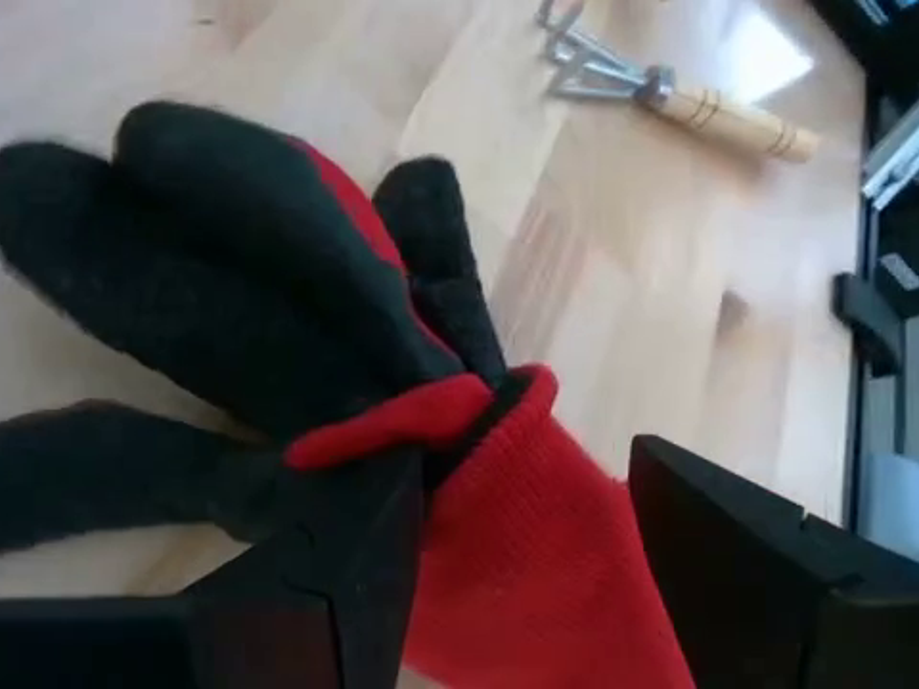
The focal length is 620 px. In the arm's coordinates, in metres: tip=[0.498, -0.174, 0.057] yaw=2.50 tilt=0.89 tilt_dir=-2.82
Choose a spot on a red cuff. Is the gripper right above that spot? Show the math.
Red cuff: pixel (506, 477)
Going straight down, the gripper lands at: (521, 458)
Gap right in the image: about -0.011 m
Gap up in the image: about -0.005 m
Image right, in the arm's axes = (cos(yaw), sin(yaw)) = (cos(2.50), sin(2.50)) = (-0.801, 0.598)
Image up, in the arm's axes = (-sin(yaw), cos(yaw)) = (-0.598, -0.801)
Move = gap right * image right + gap up * image up = -0.011 * (-0.801, 0.598) + (-0.005) * (-0.598, -0.801) = (0.012, -0.003) m
New position = tip + move = (0.498, -0.174) + (0.012, -0.003) = (0.510, -0.177) m
Length of the move = sqrt(0.012^2 + (-0.003)^2) = 0.012 m
Lined up (within 0.02 m)? 0.012 < 0.02, so yes
